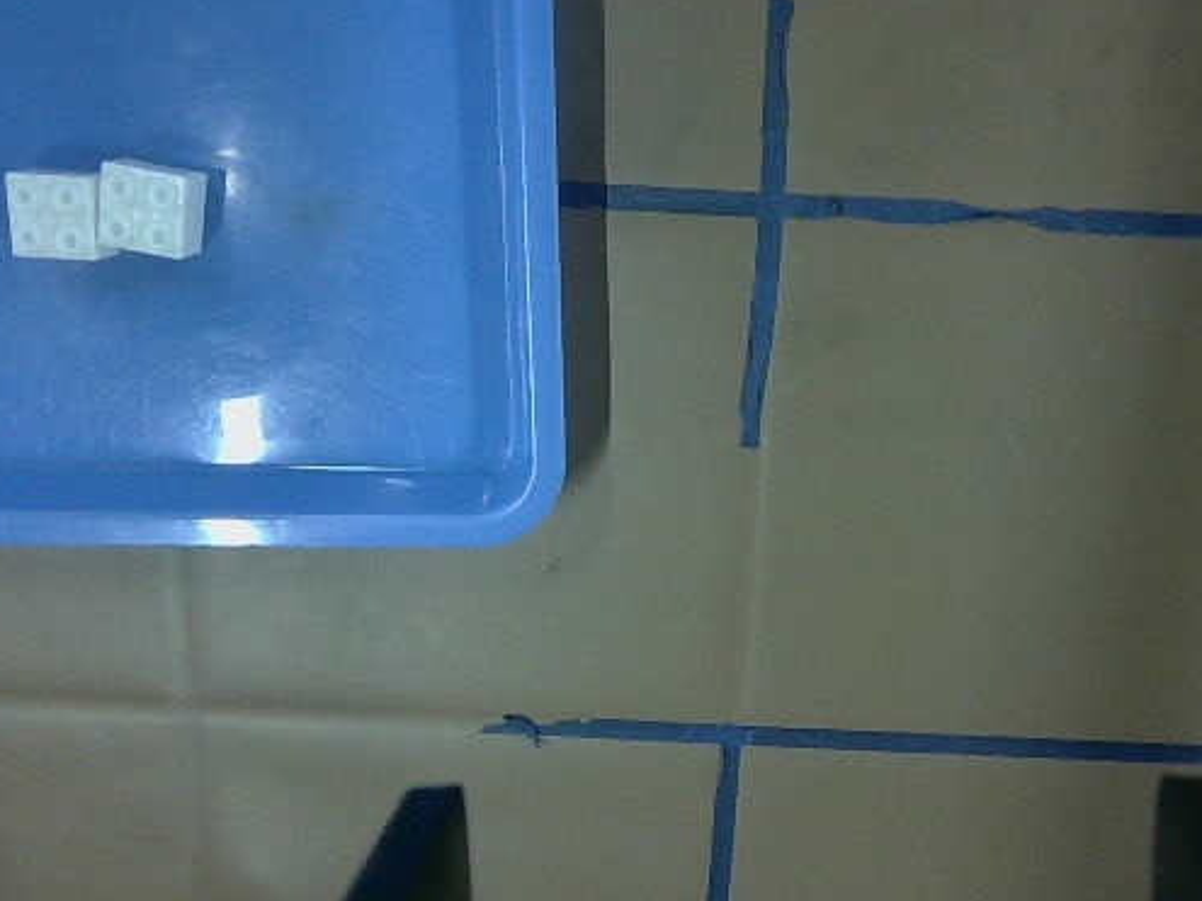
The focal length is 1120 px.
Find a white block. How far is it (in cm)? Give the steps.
Pixel: (151, 205)
Edge pixels: (144, 251), (158, 167)
Apparent size = √((158 − 144)² + (251 − 167)²) = 85 px
Real size ≈ 3.3 cm
Distance from the camera = focal length × real size / apparent size = 1120 × 3.3 / 85 = 43.5 cm
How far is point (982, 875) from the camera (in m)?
0.53
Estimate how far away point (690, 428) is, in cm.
47.0
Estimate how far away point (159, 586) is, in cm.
49.0
